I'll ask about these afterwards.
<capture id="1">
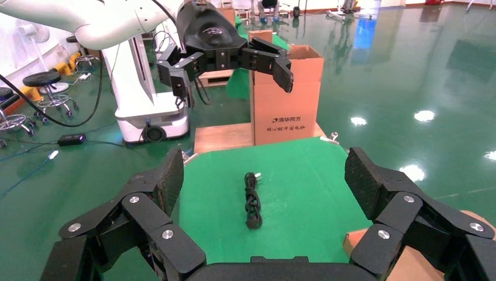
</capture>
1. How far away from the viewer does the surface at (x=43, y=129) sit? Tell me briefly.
8.1 ft, roughly.
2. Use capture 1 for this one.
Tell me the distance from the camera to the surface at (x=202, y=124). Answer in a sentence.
I'd say 7.8 ft.
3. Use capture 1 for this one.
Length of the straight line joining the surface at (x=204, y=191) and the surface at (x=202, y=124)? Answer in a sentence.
My estimate is 5.4 ft.
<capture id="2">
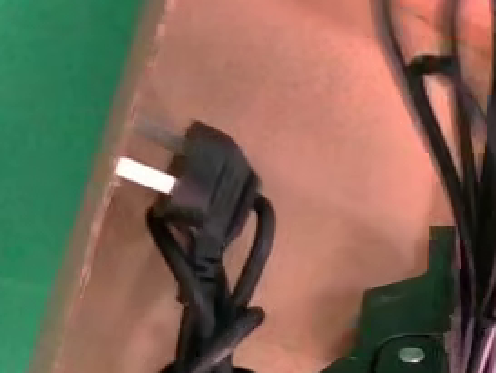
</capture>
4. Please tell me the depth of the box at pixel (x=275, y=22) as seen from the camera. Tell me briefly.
About 1.1 ft from the camera.
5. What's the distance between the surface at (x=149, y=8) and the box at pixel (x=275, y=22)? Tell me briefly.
About 0.2 ft, straight-line.
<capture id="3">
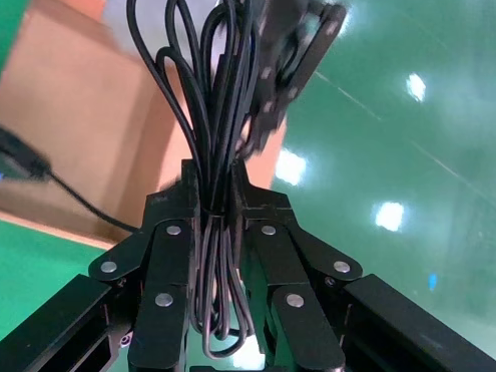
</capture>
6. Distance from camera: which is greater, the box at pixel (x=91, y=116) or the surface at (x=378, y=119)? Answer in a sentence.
The surface at (x=378, y=119) is further away.
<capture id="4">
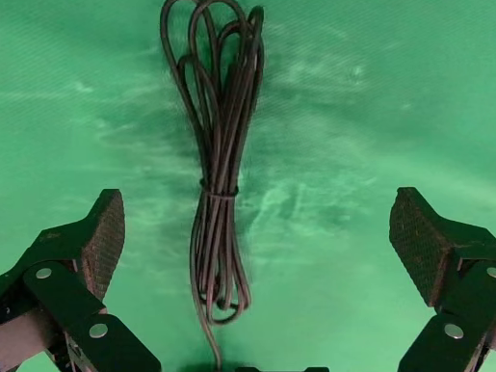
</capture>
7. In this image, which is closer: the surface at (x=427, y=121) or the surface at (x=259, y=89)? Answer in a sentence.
The surface at (x=259, y=89) is nearer the lens.
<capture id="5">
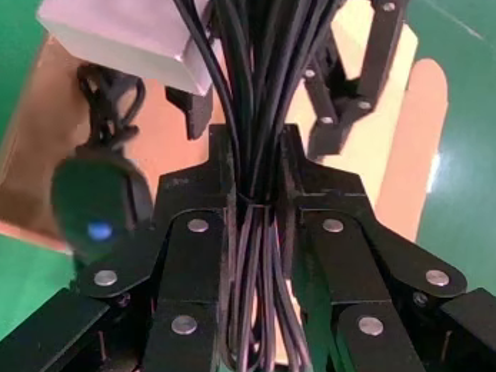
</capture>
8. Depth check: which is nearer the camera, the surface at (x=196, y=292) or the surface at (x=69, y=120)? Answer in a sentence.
The nearer one is the surface at (x=196, y=292).
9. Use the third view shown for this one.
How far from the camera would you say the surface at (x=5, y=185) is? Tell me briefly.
1.3 ft.
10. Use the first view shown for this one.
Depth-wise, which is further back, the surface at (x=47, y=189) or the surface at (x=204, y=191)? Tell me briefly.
The surface at (x=47, y=189), I'd say.
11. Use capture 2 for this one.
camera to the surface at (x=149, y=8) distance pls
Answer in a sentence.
It's about 1.0 ft away.
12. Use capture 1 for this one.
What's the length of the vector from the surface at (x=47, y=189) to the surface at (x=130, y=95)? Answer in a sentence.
I'd say 2.9 ft.
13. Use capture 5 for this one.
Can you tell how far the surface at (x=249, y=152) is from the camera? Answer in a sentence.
The surface at (x=249, y=152) sits about 0.5 ft away.
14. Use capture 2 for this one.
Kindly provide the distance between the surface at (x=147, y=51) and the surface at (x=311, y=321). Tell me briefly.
Roughly 0.4 ft in a straight line.
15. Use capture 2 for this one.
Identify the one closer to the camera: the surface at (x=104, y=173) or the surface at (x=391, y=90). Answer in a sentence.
The nearer one is the surface at (x=104, y=173).
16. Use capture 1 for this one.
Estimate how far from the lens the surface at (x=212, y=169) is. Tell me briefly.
Close to 2.9 ft.
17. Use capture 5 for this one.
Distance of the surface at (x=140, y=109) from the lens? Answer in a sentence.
I'd say 1.5 ft.
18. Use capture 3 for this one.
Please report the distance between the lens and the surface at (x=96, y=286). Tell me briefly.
Depth: 0.3 ft.
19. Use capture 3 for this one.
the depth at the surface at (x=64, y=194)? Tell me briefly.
Close to 1.5 ft.
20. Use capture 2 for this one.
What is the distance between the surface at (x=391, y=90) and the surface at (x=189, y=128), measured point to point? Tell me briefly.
Around 0.3 ft.
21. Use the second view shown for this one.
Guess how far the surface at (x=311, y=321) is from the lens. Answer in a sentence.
The surface at (x=311, y=321) sits about 1.1 ft away.
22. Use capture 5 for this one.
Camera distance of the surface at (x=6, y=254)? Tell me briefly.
Close to 1.4 ft.
